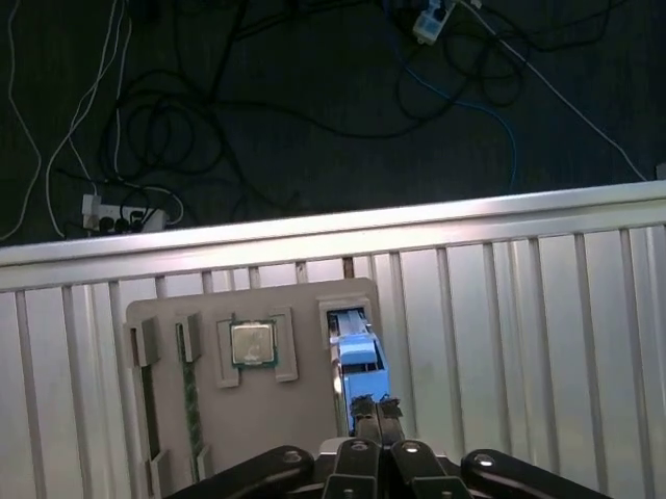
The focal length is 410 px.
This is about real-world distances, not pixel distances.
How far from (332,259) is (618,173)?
1213 mm

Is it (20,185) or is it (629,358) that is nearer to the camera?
(629,358)

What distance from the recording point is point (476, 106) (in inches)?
46.29

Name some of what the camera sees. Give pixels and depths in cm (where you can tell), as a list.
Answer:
- grey fixture tray [313, 301]
- green memory stick [189, 390]: 32.1 cm
- disk [356, 357]: 19.4 cm
- square processor chip [251, 344]: 32.6 cm

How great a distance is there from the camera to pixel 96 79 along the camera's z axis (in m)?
1.159

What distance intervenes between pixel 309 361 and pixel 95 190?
1084 mm

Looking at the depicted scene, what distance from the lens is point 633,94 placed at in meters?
1.192

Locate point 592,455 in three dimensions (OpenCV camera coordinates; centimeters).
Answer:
(22.3, 17.3, 34.9)

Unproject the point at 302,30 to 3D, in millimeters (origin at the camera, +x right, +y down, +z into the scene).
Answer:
(-86, -634, 1156)

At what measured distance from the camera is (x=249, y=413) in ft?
1.106

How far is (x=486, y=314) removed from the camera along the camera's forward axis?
0.348 meters

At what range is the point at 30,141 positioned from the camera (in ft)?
3.822

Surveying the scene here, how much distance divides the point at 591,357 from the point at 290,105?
1016 millimetres

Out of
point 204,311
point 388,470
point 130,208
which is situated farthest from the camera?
point 130,208

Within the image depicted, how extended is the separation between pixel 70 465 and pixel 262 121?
3.237ft

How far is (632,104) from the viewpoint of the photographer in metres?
1.192

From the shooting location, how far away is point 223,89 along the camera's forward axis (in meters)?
1.157

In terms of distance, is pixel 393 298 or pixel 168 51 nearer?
pixel 393 298
